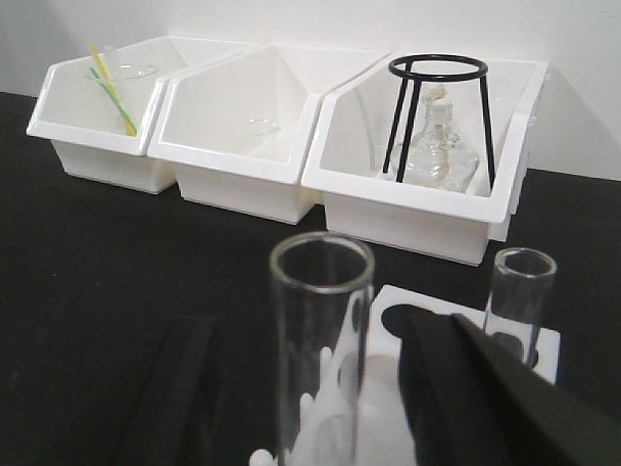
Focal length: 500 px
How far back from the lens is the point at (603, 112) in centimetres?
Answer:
The distance between the camera and the point at (603, 112) comes out to 50.0 cm.
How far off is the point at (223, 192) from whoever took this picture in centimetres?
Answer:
The distance between the camera and the point at (223, 192) comes out to 47.0 cm.
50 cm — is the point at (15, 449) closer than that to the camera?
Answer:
yes
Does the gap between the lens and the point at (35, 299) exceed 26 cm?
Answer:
yes
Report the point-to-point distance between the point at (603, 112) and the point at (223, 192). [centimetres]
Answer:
The estimated distance from the point at (223, 192) to the point at (603, 112) is 37.9 cm.
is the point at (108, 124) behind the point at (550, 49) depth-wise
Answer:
yes
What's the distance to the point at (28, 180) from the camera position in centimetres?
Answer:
The point at (28, 180) sits 56.6 cm from the camera.
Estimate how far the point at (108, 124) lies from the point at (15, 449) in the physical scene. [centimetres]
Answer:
The estimated distance from the point at (108, 124) to the point at (15, 449) is 40.6 cm.
